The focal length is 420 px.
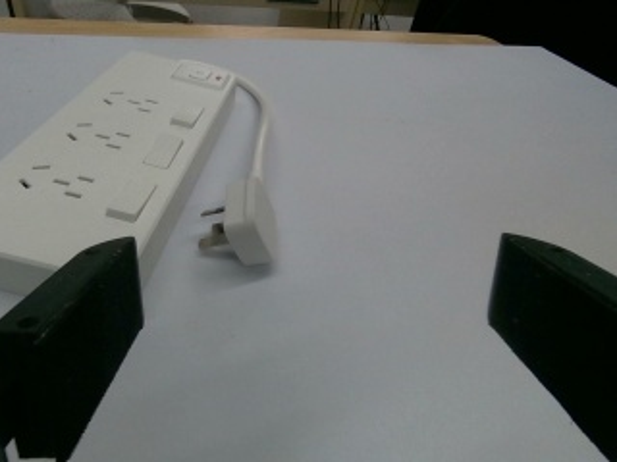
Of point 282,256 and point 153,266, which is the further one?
point 282,256

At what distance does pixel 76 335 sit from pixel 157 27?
1.596 ft

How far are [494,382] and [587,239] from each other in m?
0.167

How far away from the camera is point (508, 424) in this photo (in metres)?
0.187

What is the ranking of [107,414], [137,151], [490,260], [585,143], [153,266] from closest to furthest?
[107,414]
[153,266]
[137,151]
[490,260]
[585,143]

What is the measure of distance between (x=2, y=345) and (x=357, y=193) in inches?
9.63

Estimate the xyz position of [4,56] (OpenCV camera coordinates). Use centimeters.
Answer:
(-23.9, -13.8, 30.7)

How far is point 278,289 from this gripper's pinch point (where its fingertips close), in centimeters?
10.0

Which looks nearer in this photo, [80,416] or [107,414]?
[80,416]

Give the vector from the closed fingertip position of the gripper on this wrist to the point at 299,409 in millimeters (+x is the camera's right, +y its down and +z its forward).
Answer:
(-3, 64, 55)

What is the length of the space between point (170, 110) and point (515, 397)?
246 mm

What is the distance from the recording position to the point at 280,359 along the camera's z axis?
0.598ft

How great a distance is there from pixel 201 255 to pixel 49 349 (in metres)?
0.154

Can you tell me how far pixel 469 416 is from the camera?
0.186 m

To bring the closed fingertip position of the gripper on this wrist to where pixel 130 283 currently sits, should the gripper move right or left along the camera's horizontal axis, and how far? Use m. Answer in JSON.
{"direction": "left", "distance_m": 0.039}

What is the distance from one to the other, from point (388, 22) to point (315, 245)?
1.824 m

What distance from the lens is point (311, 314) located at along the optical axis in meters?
0.204

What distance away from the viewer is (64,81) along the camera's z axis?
0.300 meters

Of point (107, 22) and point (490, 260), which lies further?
point (107, 22)

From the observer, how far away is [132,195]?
0.193 meters

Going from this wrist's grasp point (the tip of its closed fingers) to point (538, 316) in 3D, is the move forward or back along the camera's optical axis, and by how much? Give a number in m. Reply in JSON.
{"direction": "back", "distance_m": 0.026}

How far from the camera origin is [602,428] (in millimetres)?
75

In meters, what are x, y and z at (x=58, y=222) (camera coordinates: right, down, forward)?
(-0.110, -0.004, 0.174)

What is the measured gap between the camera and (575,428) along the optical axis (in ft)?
0.640

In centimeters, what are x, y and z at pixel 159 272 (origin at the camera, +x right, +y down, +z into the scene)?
(-7.4, 2.0, 20.0)

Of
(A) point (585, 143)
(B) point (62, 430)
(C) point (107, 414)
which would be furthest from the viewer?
(A) point (585, 143)

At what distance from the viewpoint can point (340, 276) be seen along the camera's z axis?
0.745 feet
